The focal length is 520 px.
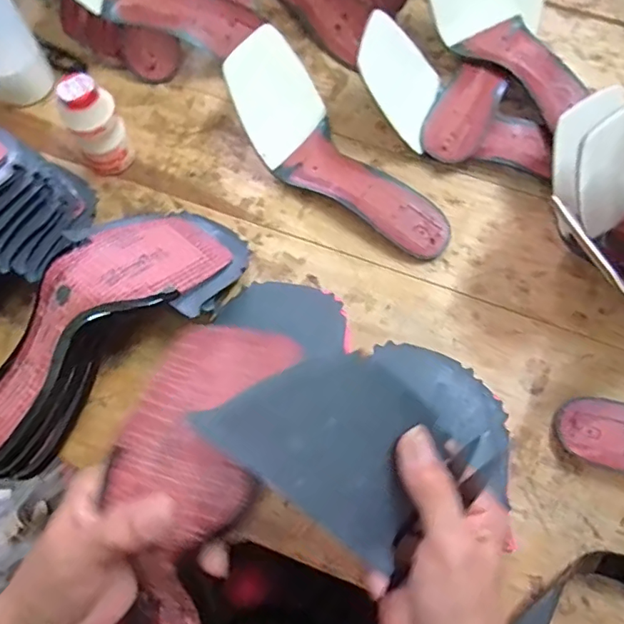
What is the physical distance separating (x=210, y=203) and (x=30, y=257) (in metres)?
0.155

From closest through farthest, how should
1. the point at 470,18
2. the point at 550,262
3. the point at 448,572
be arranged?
the point at 448,572
the point at 550,262
the point at 470,18

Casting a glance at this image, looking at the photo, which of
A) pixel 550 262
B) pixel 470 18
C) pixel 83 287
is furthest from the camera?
pixel 470 18

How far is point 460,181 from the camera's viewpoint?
485mm

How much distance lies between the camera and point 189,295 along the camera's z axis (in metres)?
0.377

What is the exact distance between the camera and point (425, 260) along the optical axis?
45.1 cm

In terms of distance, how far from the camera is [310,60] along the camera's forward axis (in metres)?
0.534

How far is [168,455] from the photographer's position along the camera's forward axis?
270mm

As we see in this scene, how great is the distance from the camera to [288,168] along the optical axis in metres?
0.472

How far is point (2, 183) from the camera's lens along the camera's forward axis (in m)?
0.359

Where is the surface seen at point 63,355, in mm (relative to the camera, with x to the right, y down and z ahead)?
(-177, 31, 369)

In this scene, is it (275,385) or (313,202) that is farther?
(313,202)

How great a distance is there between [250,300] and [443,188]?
0.210m

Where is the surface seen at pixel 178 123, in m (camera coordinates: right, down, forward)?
(-0.128, -0.182, 0.500)

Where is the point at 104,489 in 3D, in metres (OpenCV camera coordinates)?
(-0.109, 0.093, 0.274)

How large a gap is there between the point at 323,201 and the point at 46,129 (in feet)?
0.894

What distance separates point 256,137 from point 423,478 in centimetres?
32.6

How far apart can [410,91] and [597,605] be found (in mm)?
437

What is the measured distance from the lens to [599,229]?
413mm

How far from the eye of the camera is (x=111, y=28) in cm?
51.0

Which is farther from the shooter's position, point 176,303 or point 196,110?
point 196,110

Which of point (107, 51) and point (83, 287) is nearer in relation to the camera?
point (83, 287)

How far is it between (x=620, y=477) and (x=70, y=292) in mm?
421
